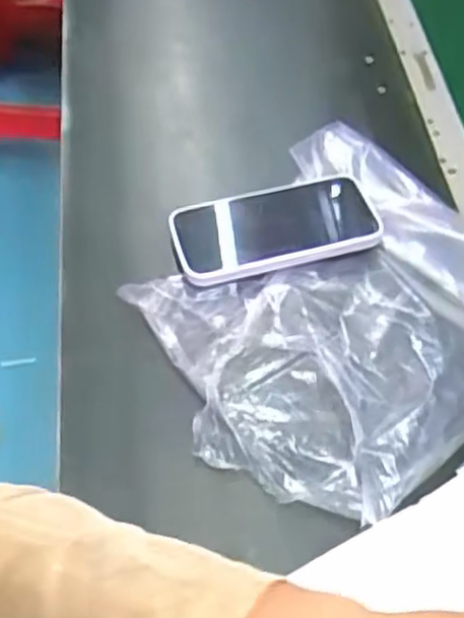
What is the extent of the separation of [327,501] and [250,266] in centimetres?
18.7

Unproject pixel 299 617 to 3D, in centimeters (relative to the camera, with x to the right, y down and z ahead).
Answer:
(2.2, 10.1, 24.5)

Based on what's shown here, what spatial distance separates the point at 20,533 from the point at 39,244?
149.2 cm

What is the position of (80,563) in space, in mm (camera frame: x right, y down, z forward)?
(-57, 96, 292)

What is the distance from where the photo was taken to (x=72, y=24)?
0.735 m

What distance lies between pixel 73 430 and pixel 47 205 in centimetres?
121.6

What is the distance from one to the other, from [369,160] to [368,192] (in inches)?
1.04

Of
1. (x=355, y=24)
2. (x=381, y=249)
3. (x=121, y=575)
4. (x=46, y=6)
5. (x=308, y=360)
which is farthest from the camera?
(x=46, y=6)

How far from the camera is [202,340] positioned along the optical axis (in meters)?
0.522

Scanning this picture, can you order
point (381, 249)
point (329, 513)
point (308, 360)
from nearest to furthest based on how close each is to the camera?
point (329, 513) < point (308, 360) < point (381, 249)

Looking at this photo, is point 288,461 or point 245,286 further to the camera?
point 245,286

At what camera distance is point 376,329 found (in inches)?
20.44

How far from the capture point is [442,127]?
2.149 ft

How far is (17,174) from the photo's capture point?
1.665m

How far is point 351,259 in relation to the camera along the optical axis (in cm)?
56.9

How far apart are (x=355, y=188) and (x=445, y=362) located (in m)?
0.183

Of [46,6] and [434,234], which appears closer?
[434,234]

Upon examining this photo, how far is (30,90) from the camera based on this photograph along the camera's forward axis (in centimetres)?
194.5

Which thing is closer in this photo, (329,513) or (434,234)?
(329,513)

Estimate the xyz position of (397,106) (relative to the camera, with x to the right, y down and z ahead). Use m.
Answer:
(0.145, -0.176, 0.684)

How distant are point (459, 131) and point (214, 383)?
0.321 metres

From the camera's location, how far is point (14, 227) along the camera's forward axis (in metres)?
1.730

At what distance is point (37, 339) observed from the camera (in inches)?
72.66
